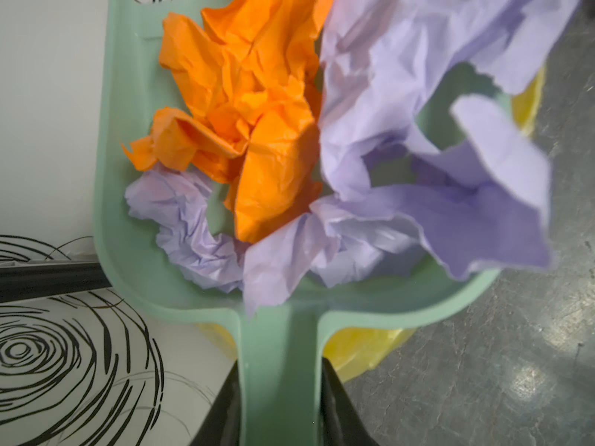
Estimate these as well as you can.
Looking at this photo, what's the depth of point 299,333? (in inches) Digits only.

3.0

At what distance from the camera does the dustpan at pixel 113,193 appear? (in inches) Digits only.

3.7

what depth is point 141,181 at
(in inches) Digits only.

4.1

Given 30 inches, is point 516,335 nearer the camera than that? (Y/N)

Y.

